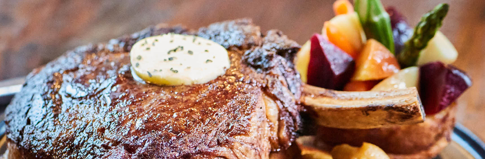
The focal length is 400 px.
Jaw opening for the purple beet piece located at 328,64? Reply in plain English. I'd put it at 2.6 cm.
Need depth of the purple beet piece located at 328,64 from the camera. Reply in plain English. I'd estimate 22.4 cm.
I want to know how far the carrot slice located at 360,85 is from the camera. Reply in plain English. The depth is 22.6 cm.
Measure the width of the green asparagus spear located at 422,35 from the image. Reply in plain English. Roughly 1.1 cm.
